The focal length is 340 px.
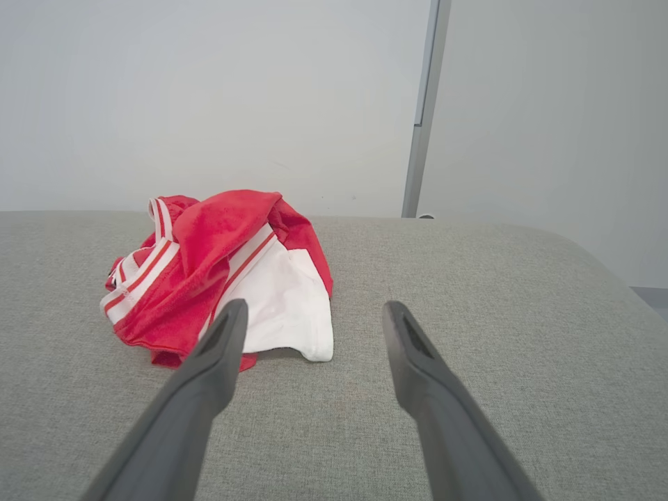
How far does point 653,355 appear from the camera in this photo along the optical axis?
297 mm

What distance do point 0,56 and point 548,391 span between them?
919mm

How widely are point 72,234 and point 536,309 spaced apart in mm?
551

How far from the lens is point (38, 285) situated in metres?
0.326

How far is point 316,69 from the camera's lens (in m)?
0.592

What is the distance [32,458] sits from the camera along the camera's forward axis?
0.197 m

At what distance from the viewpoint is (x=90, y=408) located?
22.4 cm

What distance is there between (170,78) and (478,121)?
1.871 ft

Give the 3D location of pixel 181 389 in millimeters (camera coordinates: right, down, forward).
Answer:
(-33, 30, 72)

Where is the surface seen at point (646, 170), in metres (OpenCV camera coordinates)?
(0.608, -0.157, 0.695)

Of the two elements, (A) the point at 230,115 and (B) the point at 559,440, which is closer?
(B) the point at 559,440

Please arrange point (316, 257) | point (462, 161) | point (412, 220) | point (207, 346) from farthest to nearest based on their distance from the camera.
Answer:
1. point (462, 161)
2. point (412, 220)
3. point (316, 257)
4. point (207, 346)

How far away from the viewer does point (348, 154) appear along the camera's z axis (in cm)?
66.8

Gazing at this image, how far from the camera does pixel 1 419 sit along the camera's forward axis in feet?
0.704

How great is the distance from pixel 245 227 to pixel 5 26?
660 mm

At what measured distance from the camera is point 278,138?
649mm

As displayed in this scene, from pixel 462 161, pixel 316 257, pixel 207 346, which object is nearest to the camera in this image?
pixel 207 346

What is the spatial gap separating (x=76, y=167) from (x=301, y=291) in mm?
644

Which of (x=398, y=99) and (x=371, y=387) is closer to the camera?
(x=371, y=387)

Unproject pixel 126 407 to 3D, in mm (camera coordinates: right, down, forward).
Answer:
(-143, 108, 226)

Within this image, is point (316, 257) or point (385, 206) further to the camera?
point (385, 206)

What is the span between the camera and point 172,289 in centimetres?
23.8

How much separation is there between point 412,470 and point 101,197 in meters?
0.764
